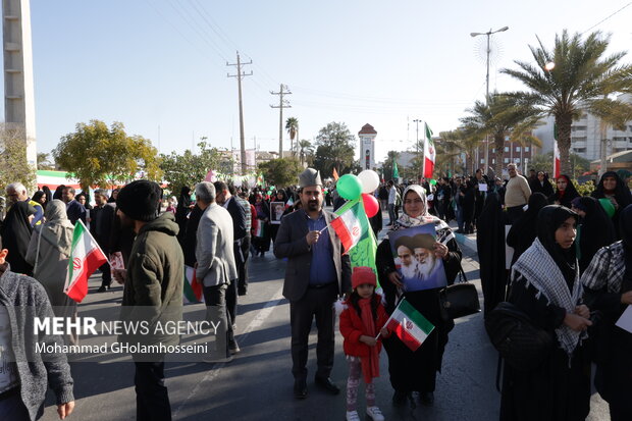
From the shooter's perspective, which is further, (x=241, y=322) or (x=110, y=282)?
(x=110, y=282)

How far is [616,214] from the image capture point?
653cm

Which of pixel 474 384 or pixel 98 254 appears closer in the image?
pixel 474 384

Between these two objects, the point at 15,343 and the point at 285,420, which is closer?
the point at 15,343

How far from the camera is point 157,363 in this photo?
320cm

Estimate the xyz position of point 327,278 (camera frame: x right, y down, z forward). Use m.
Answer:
(0.11, 0.61, 4.39)

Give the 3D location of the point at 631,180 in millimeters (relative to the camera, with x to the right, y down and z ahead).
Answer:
(10528, -986, 16328)

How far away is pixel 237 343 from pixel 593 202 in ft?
14.2

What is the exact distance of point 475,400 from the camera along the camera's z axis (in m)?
4.19

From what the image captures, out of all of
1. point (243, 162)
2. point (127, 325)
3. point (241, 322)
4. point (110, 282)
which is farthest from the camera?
point (243, 162)

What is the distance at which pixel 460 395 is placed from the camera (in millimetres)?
4305

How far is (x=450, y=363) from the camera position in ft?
16.7

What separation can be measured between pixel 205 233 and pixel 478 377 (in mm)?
3026

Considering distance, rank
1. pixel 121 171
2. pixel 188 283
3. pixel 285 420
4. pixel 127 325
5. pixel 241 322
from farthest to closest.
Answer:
pixel 121 171
pixel 241 322
pixel 188 283
pixel 285 420
pixel 127 325

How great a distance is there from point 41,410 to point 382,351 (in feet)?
12.4

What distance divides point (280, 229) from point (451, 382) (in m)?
2.14

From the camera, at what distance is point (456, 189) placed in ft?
66.1

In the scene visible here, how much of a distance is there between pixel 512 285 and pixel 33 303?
2.63m

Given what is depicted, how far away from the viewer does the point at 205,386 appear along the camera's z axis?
4.55m

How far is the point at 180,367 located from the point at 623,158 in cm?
5415

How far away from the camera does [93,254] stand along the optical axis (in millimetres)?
5434

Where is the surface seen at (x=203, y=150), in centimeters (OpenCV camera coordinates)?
(-550, -294, 2389)

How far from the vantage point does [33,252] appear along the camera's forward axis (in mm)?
5375
